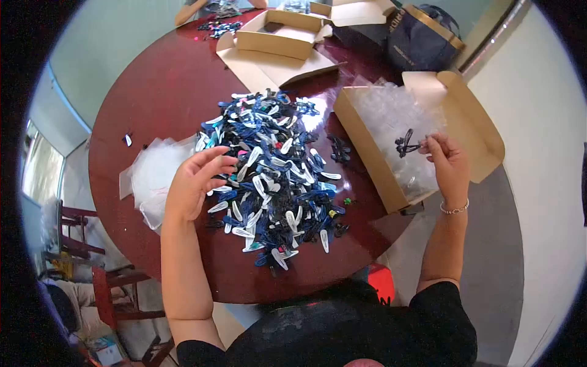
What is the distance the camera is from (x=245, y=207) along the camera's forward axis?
346 mm

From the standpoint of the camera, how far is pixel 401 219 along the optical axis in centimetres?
44.9

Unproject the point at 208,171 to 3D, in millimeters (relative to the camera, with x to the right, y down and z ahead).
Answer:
(-146, -17, 244)

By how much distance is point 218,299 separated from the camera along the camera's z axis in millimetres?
328

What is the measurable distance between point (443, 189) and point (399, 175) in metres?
0.16

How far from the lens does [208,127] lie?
1.300 ft

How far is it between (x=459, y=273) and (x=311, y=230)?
0.33m

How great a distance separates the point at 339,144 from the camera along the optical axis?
459mm

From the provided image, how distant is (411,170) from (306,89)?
1.168 feet

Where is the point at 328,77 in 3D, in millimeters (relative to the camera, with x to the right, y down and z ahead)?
(58, -318, 499)

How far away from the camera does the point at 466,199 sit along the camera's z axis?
0.23 m

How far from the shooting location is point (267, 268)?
0.33m

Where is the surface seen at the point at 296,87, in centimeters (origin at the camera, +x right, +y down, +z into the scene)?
(-3.8, -27.4, 48.4)

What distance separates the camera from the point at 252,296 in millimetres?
331

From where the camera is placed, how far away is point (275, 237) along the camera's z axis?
0.34 metres

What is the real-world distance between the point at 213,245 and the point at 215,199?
0.09 metres
